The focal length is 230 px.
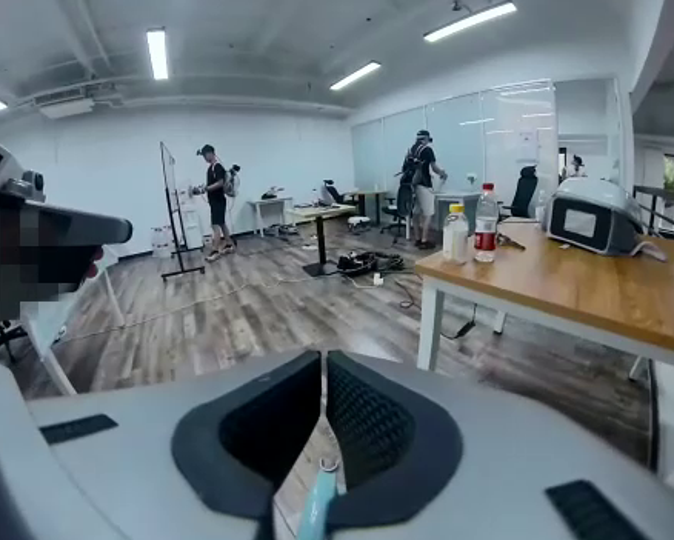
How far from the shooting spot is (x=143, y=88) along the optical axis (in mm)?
2593

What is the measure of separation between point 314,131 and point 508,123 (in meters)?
4.118

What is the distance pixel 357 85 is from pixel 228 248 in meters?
4.823

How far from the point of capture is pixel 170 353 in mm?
1422

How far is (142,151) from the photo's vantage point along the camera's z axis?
3.245m

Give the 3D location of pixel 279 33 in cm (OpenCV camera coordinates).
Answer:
(-98.1, -402.8, 270.7)

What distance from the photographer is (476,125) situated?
9.973ft

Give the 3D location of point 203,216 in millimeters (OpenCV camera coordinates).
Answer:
(-2693, -1035, 4200)

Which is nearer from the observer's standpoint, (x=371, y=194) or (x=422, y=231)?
(x=422, y=231)

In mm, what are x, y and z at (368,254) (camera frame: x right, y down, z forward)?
(365, -175, 2670)

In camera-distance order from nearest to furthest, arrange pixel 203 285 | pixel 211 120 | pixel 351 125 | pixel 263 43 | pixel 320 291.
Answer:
pixel 320 291
pixel 203 285
pixel 263 43
pixel 211 120
pixel 351 125

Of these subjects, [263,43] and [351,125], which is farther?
[351,125]

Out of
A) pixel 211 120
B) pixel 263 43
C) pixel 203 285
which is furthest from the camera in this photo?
pixel 211 120

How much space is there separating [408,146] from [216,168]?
11.946 ft

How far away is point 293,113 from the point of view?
4.577 metres

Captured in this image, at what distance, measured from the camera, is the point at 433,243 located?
3424 millimetres

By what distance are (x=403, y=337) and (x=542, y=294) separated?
1.167 meters

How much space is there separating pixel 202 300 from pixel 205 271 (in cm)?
95.0

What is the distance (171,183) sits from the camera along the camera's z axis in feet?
9.267

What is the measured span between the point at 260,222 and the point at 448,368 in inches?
174.74

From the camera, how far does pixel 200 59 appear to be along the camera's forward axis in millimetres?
2888

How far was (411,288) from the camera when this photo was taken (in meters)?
2.168

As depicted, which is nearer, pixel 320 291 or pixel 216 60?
pixel 320 291
